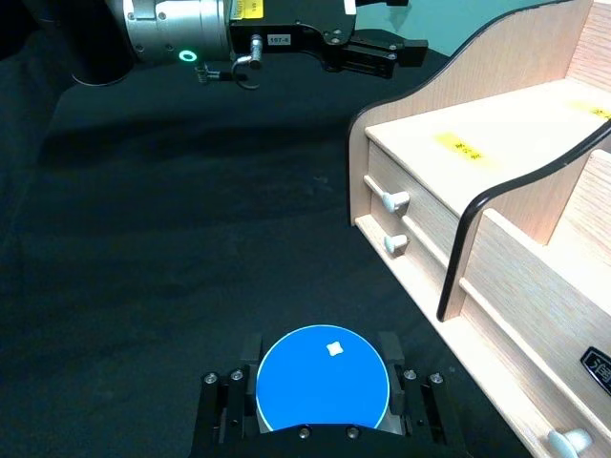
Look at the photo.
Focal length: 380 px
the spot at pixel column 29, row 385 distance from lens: 22.1 centimeters.
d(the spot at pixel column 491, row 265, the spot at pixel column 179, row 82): 55.8 centimeters.
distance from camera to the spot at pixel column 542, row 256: 14.4 centimeters.
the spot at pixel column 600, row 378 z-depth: 13.3 centimeters.
